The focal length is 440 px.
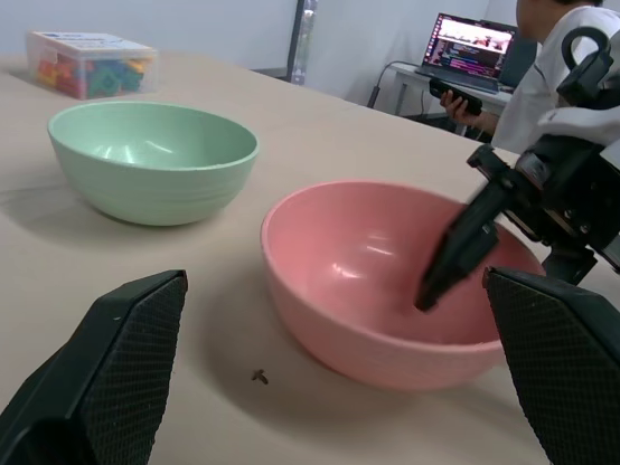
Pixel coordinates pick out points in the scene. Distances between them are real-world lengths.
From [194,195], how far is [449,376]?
0.180 m

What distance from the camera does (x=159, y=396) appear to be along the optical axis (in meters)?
0.081

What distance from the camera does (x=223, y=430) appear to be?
178mm

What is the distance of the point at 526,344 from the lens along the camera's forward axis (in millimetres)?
86

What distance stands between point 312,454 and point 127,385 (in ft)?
0.426

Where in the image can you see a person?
(563, 30)

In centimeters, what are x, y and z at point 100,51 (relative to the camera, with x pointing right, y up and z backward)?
(-24.7, 21.4, -52.1)

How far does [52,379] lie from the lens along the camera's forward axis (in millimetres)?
59

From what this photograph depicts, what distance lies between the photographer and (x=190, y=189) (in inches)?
10.64

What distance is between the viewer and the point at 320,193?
261mm

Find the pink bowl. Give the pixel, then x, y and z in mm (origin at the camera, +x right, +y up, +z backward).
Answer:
(386, 276), at (47, -27, -275)

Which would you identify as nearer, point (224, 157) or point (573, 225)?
point (573, 225)

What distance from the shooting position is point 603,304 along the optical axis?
0.074m

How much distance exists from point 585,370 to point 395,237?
21.4 cm

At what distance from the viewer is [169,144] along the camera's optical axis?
1.213 ft

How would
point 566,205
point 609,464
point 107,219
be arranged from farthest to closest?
point 107,219 → point 566,205 → point 609,464

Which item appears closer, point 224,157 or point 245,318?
point 245,318

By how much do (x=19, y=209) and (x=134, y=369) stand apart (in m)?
0.282

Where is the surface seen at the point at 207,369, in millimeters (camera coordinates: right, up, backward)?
(-48, -64, -205)
